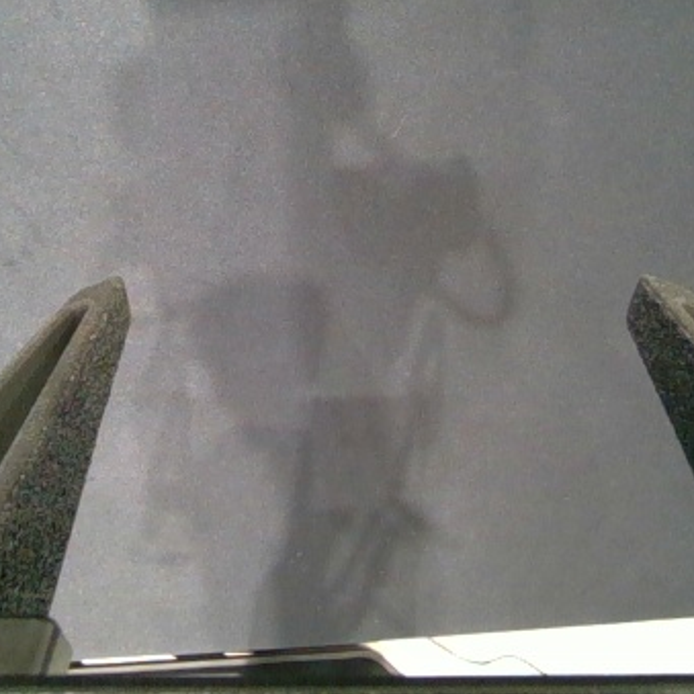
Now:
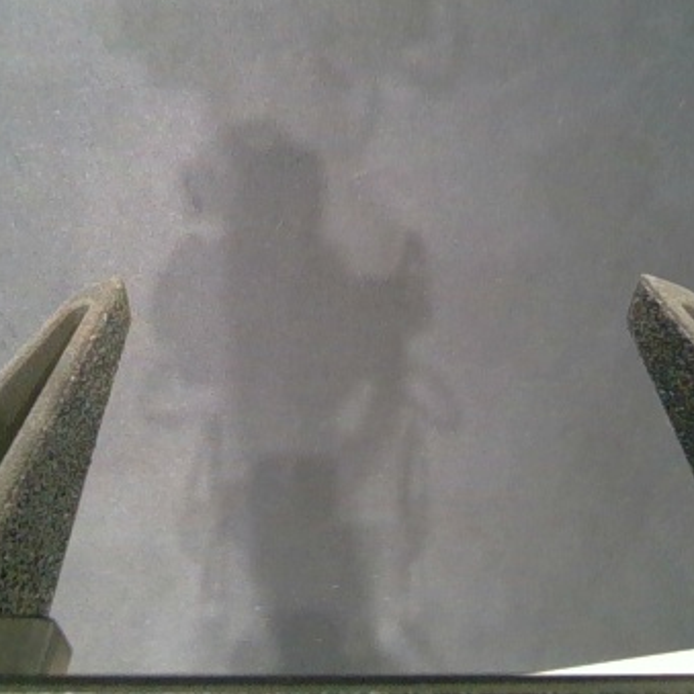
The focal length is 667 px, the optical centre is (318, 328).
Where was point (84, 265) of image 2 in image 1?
[136, 157]
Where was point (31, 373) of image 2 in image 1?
on the gripper
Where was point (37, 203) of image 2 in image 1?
[78, 66]
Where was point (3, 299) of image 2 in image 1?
[26, 193]
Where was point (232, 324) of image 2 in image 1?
[317, 250]
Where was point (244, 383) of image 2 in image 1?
[321, 321]
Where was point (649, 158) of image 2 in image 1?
out of view
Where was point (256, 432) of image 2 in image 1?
[327, 378]
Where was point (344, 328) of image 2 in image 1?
[453, 267]
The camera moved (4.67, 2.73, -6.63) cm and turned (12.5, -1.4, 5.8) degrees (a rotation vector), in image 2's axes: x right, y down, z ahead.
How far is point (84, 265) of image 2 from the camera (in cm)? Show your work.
In image 1: (136, 157)
Lens distortion: small
With the camera's turn undone = (136, 157) rotated by (-12.5, 1.4, -5.8) degrees = (150, 324)
Disparity in x = 150 - 84 = 66 px
Pixels from centre = 150 - 318 = -168 px
Depth = (focal length × move right - pixels from centre × move ahead) / disparity = (667 × 4.67 - (-168) × (-6.63)) / 66 = (3114.89 - 1113.84) / 66 = 2001.05 / 66 = 30.3 cm
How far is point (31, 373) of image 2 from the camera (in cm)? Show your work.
In image 1: it moves with the camera, so can't triangulate
Estimated depth ≈ 9.8 cm
